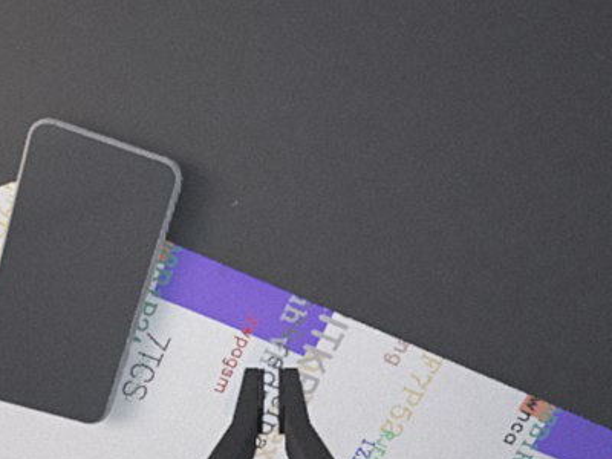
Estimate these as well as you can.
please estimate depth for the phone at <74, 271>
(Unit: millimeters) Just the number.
185
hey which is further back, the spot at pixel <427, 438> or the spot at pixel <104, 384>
spot at pixel <427, 438>
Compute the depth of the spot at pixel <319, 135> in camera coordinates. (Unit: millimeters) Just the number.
194
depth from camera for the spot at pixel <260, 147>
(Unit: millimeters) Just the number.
192
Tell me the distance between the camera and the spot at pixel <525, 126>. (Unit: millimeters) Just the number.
206
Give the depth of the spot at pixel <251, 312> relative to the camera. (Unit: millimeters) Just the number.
209
